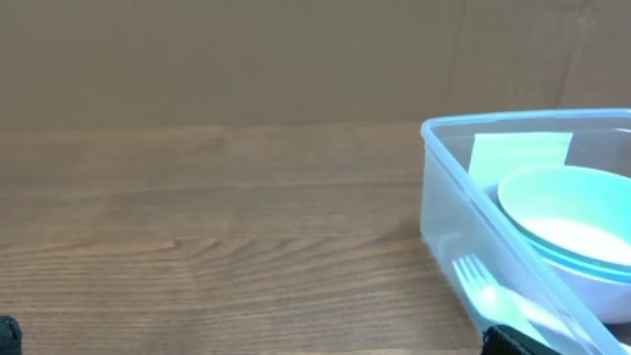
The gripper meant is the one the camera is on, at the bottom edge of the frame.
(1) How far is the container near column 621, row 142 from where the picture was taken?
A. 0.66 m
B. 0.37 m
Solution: B.
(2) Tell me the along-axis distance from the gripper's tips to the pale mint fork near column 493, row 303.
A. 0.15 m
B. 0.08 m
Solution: A.
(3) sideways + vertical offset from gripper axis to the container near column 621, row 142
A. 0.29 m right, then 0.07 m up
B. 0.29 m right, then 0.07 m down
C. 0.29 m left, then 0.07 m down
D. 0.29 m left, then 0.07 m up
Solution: B.
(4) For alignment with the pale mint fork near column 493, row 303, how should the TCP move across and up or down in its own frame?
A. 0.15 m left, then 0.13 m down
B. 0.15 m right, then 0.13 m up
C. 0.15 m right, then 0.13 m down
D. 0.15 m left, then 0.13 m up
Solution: C.
